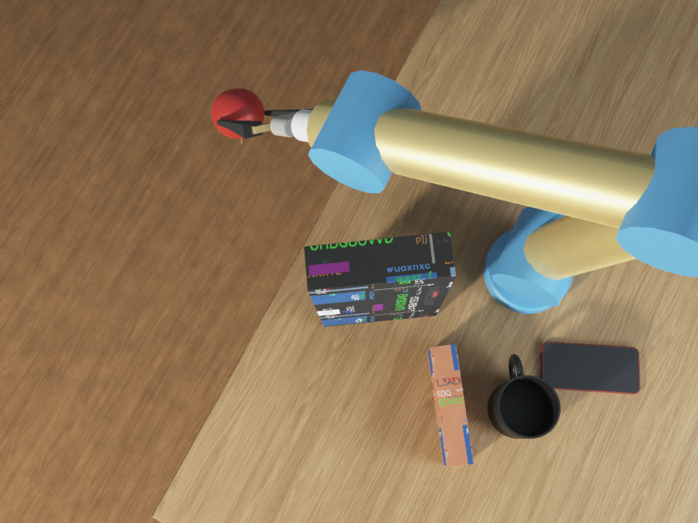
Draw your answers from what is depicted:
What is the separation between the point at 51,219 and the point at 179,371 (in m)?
0.61

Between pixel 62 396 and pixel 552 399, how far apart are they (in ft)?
4.91

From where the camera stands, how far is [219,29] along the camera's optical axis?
7.640ft

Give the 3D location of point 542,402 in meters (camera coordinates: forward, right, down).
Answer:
(1.153, 0.306, 0.223)

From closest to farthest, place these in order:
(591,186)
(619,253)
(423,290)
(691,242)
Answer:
(691,242) → (591,186) → (619,253) → (423,290)

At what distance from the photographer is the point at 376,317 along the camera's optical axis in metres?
1.16

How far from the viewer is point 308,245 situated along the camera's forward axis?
1234 millimetres

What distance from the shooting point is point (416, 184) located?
1.25 meters

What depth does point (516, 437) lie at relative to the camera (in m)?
1.10

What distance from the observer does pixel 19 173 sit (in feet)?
7.33

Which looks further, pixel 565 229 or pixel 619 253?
pixel 565 229

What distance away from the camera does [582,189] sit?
0.76m

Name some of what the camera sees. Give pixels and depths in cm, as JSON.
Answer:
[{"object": "box", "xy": [379, 278], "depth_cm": 90.7}]

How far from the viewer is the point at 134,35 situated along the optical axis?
2334 millimetres

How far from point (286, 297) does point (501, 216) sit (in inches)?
15.19

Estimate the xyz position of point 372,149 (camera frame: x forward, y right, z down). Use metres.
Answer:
(0.880, 0.028, -0.134)

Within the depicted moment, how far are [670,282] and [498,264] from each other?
1.051 feet

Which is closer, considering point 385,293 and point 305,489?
point 385,293
